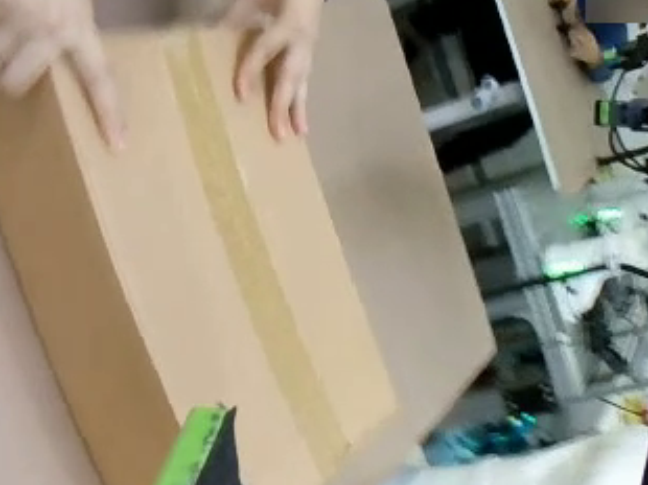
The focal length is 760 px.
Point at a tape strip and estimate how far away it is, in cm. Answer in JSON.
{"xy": [207, 132], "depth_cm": 53.7}
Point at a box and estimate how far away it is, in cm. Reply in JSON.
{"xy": [180, 262], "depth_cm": 48.2}
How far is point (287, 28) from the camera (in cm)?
58.1
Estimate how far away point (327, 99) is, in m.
0.903
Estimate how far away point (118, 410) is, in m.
0.470
